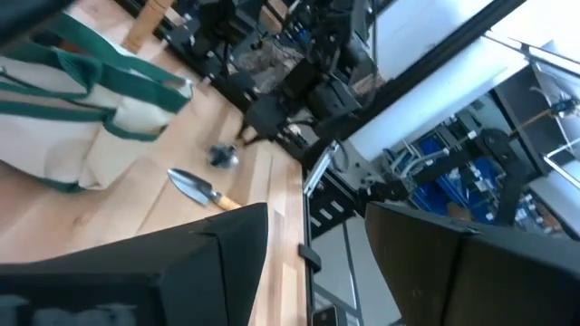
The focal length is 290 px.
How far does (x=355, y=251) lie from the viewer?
8.740 feet

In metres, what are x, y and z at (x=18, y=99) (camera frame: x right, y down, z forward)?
(-0.193, -0.047, 0.205)

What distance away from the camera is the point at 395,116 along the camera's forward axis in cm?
426.5

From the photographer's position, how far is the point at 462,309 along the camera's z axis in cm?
6.1

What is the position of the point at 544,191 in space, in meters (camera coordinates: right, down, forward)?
(4.388, 0.448, 5.046)

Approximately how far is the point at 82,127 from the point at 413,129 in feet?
14.440

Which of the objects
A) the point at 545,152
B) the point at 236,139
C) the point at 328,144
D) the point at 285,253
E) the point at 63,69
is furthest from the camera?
the point at 545,152

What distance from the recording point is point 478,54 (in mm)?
3824

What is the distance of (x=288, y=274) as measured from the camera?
46.7cm

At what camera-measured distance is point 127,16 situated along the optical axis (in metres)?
0.554

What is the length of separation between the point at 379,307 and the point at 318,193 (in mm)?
2007

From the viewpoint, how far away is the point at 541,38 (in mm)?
3059

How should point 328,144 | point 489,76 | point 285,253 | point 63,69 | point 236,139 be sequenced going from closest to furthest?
point 63,69 → point 285,253 → point 236,139 → point 328,144 → point 489,76

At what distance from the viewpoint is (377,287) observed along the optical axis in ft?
8.388

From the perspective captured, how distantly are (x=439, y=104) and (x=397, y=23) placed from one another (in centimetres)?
133.6

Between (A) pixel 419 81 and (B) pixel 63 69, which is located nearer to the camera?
(B) pixel 63 69

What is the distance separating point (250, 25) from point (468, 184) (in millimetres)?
4955

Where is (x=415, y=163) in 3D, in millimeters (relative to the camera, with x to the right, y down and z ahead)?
(1699, -32, 4025)

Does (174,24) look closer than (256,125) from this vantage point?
No

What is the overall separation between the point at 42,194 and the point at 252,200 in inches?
11.56

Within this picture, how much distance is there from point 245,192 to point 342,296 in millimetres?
1866

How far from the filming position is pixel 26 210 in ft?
0.834

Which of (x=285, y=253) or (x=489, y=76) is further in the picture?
(x=489, y=76)
